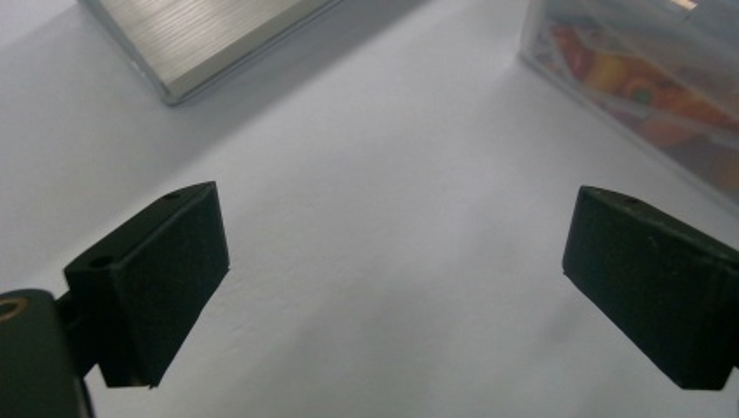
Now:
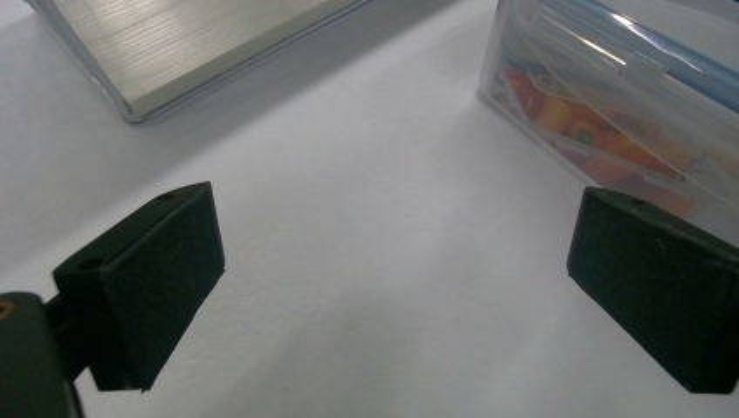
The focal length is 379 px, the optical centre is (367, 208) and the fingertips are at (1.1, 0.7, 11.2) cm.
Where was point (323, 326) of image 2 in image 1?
[359, 300]
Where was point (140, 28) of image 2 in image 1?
[173, 10]
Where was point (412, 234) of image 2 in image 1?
[449, 207]
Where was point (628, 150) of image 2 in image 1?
[693, 108]
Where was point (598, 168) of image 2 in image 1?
[657, 130]
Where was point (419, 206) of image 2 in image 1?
[456, 178]
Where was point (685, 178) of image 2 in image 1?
out of view
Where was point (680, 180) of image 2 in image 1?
out of view
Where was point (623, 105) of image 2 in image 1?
[689, 57]
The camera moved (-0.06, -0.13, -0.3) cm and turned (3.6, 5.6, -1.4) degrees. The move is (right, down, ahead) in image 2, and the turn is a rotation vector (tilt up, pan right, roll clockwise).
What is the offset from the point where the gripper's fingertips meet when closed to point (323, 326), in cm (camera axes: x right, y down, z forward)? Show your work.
Same point in image 1: (359, 300)
Lens distortion: small
Without the rotation = (359, 300) rotated by (-3.6, -5.6, 1.4) degrees = (319, 326)
Parallax in x = 319 - 323 = -4 px, too small to triangulate
Estimated depth ≈ 13.7 cm
Right of the camera = (x - centre x) * depth / focal length = (323 - 367) * 13.7 / 379 = -1.6 cm
Down from the camera = (y - centre y) * depth / focal length = (326 - 208) * 13.7 / 379 = 4.3 cm
Offset = (right, down, depth) - fingertips = (-1.6, 4.3, 13.7) - (1.1, 0.7, 11.2) = (-2.7, 3.6, 2.5) cm
Between the fingers? no
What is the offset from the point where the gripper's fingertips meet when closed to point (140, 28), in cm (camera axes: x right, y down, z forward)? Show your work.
Same point in image 1: (173, 10)
Lens distortion: small
Without the rotation = (173, 10) rotated by (-3.6, -5.6, 1.4) degrees = (136, 24)
Parallax in x = 136 - 140 = -4 px, too small to triangulate
Estimated depth ≈ 21.8 cm
Right of the camera ≈ -13.3 cm
Down from the camera ≈ -10.5 cm
Offset = (right, down, depth) - fingertips = (-13.3, -10.5, 21.8) - (1.1, 0.7, 11.2) = (-14.4, -11.2, 10.6) cm
Between the fingers? no
